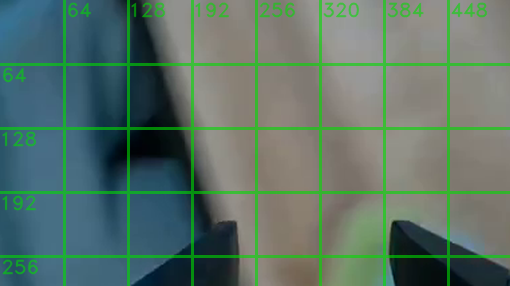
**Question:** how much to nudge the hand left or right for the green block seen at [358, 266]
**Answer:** It comes to 32 mm right.

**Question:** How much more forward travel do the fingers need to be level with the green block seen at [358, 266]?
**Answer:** I'd say 106 mm.

